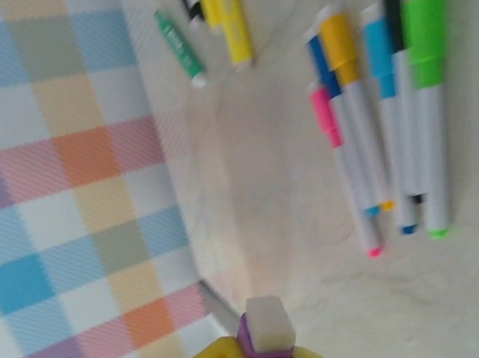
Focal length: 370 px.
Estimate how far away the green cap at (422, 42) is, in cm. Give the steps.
Real size ≈ 1.6 cm
Edge pixels: (406, 43), (446, 42)
Size in pixels = √((446 - 406)² + (43 - 42)²) = 40 px
Depth = focal length · real size / size in pixels = 370 · 1.6 / 40 = 14.8 cm
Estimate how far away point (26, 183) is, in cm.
58.1
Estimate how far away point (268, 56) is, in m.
0.263
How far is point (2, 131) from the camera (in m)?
0.552
